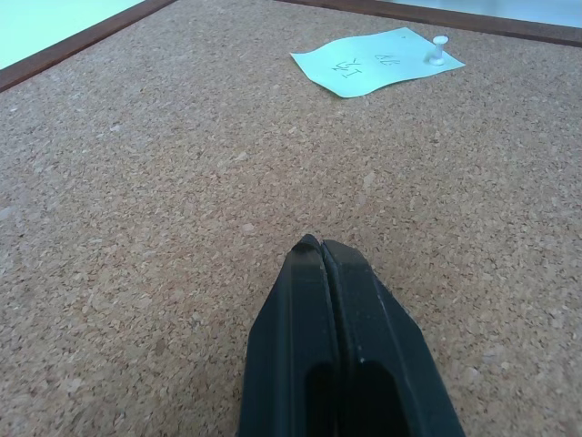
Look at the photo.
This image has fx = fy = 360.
Estimate the distance from the camera to the point at (149, 207). Measure in m.
Answer: Around 0.123 metres.
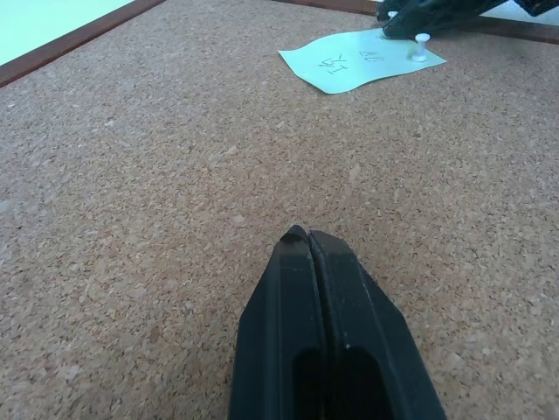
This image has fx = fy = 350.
Estimate the distance from the camera to the point at (342, 266). Measure in m.
Answer: Around 0.079 metres.
